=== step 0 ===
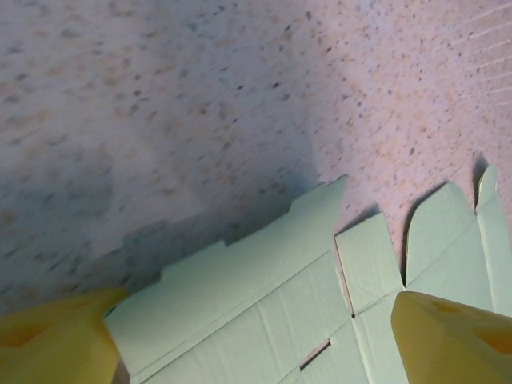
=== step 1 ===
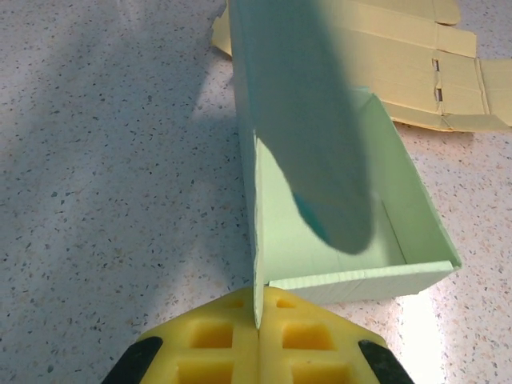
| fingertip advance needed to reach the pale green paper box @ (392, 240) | 4.2 inches |
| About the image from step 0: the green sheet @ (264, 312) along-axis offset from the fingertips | 0.9 inches |
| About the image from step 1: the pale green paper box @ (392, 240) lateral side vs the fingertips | Right |
